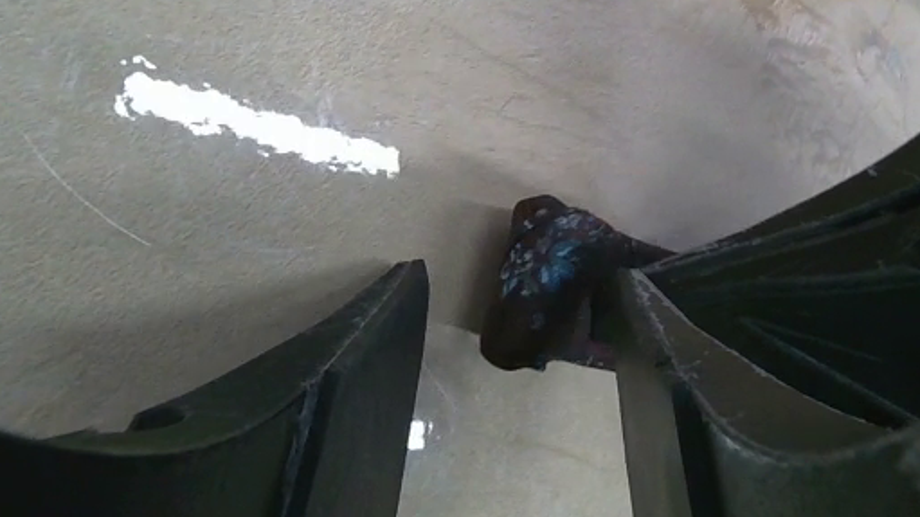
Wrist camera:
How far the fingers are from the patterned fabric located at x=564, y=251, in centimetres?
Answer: 1.2 cm
